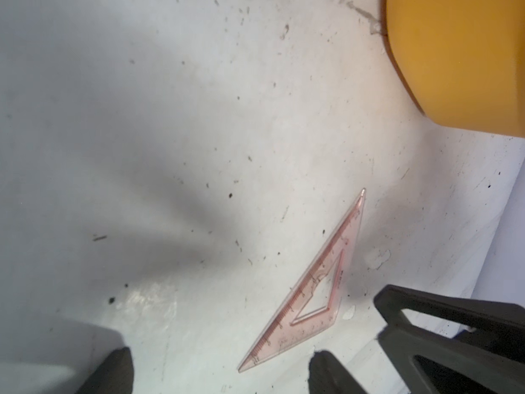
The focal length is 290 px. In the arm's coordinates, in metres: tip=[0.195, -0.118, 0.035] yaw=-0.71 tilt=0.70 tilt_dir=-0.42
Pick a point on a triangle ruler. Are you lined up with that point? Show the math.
Triangle ruler: pixel (292, 327)
Spot straight below the gripper: (188, 328)
Offset right in the image ~ 0.067 m
Offset up in the image ~ -0.033 m
Image right, in the arm's axes = (cos(yaw), sin(yaw)) = (cos(-0.71), sin(-0.71)) = (0.758, -0.652)
Image up, in the arm's axes = (-sin(yaw), cos(yaw)) = (0.652, 0.758)
Move = offset right * image right + offset up * image up = 0.067 * (0.758, -0.652) + (-0.033) * (0.652, 0.758) = (0.029, -0.069) m
Goal = tip + move = (0.195, -0.118) + (0.029, -0.069) = (0.224, -0.187) m
Distance to move = sqrt(0.029**2 + (-0.069)**2) = 0.075 m
Lined up (within 0.02 m)? 0.075 >= 0.02, so no
